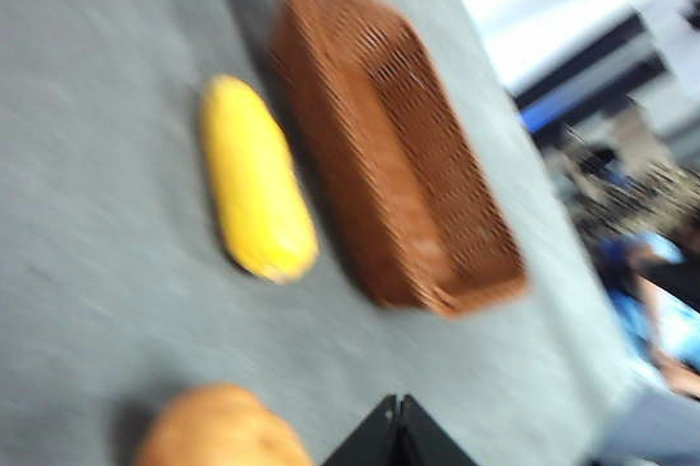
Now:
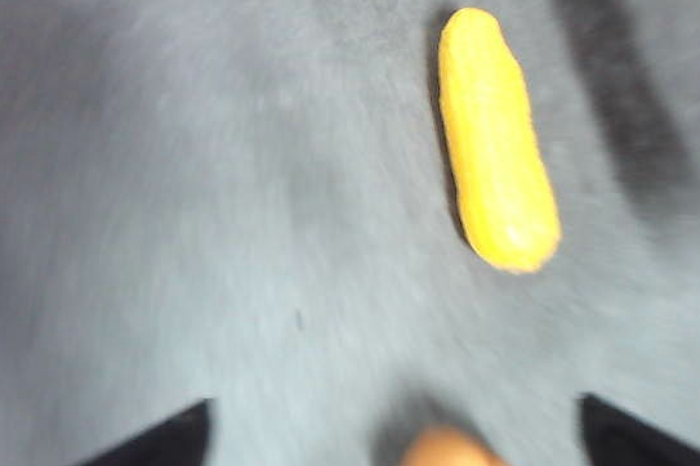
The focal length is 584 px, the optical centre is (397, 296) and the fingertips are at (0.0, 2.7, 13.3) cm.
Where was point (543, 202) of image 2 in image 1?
[300, 217]
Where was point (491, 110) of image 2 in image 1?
[255, 139]
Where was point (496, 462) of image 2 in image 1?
[267, 410]
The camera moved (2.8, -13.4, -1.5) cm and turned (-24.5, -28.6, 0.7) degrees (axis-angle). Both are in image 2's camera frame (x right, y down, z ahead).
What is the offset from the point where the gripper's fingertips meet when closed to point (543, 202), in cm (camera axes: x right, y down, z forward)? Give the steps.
Match in image 1: (300, 217)
Lens distortion: small
With the camera's turn undone = (300, 217) rotated by (24.5, 28.6, -0.7) degrees = (612, -90)
Shift in y = -90 - 202 = -292 px
Pixels from centre = -90 - 296 = -386 px
Depth = (focal length * move down - pixels from centre * move ahead) / shift = (584 * (-13.4) - (-386) * (-1.5)) / (-292) = (-7825.6 - 579) / (-292) = -8404.6 / (-292) = 28.8 cm
Right of the camera = (x - centre x) * depth / focal length = (543 - 397) * 28.8 / 584 = 7.2 cm
Down from the camera = (y - centre y) * depth / focal length = (202 - 296) * 28.8 / 584 = -4.6 cm
From the fingertips = (right, down, depth) - fingertips = (7.2, -4.6, 28.8) - (0.0, 2.7, 13.3) = (7.2, -7.3, 15.5) cm
Would closing now pinch that exact spot? no
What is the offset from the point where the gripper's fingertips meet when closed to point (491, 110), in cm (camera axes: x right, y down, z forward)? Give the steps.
Match in image 1: (255, 139)
Lens distortion: small
With the camera's turn undone = (255, 139) rotated by (24.5, 28.6, -0.7) degrees = (555, -192)
Shift in y = -192 - 110 = -302 px
Pixels from centre = -192 - 296 = -488 px
Depth = (focal length * move down - pixels from centre * move ahead) / shift = (584 * (-13.4) - (-488) * (-1.5)) / (-302) = (-7825.6 - 732) / (-302) = -8557.6 / (-302) = 28.3 cm
Right of the camera = (x - centre x) * depth / focal length = (491 - 397) * 28.3 / 584 = 4.6 cm
Down from the camera = (y - centre y) * depth / focal length = (110 - 296) * 28.3 / 584 = -9.0 cm
From the fingertips = (right, down, depth) - fingertips = (4.6, -9.0, 28.3) - (0.0, 2.7, 13.3) = (4.6, -11.7, 15.0) cm
Would closing now pinch that exact spot? no
